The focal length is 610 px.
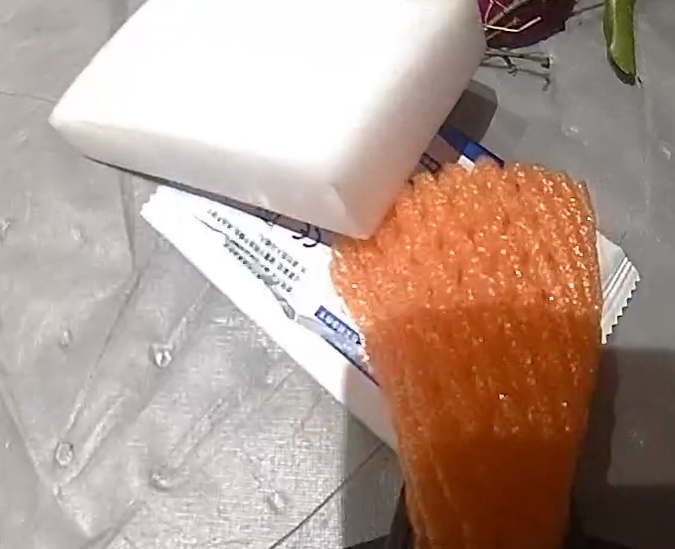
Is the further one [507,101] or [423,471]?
[507,101]

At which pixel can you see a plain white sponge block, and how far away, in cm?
(271, 92), 12.3 cm

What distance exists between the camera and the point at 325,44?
4.97 inches

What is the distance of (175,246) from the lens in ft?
0.50

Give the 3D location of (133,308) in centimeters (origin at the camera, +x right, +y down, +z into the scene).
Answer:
(-5.1, 0.7, 14.6)

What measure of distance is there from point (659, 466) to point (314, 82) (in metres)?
0.11

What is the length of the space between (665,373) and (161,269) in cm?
12.5

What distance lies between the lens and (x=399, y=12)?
4.94 inches

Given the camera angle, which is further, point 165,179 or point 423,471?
point 165,179

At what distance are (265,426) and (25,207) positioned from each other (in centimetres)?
9.7

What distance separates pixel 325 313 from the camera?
0.14 metres

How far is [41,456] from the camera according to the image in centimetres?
13.5

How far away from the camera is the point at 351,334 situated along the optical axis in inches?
5.42

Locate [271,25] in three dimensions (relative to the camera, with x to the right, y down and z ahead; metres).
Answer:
(-0.018, -0.057, 0.134)

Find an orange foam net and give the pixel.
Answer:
(495, 406)

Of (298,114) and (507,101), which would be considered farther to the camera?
(507,101)

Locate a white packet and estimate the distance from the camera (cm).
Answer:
(306, 296), 14.2 cm

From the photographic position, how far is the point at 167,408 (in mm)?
136

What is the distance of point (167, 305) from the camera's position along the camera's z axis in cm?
14.6
